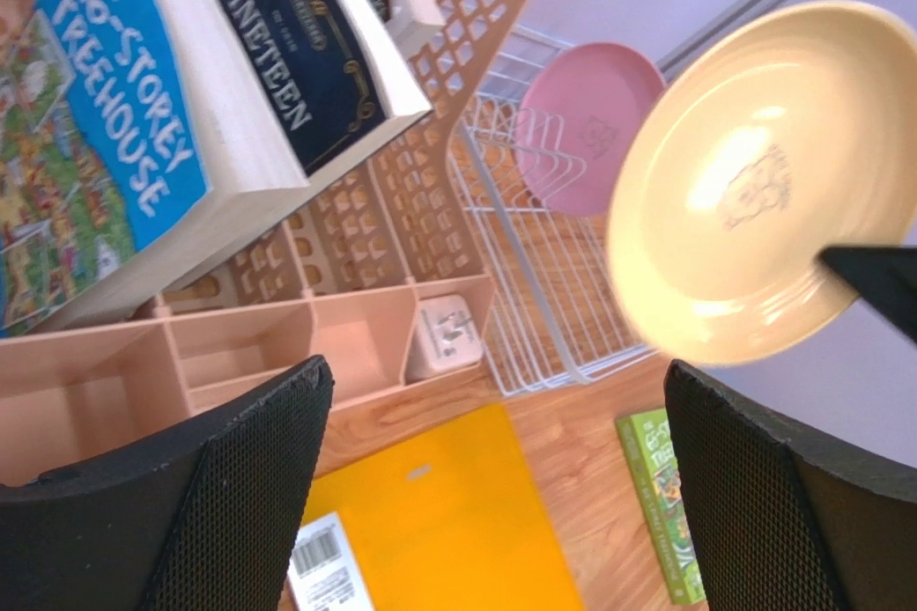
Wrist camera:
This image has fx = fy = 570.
Input: Would the NumPy slice img[:, :img.shape[1] // 2] include the part of the organizer at x=46, y=398?
Output: yes
Input: Of the two upright gridlines in a rule-of-thirds overlay, which one, left or right, is more distant from the organizer at x=46, y=398?
Output: right
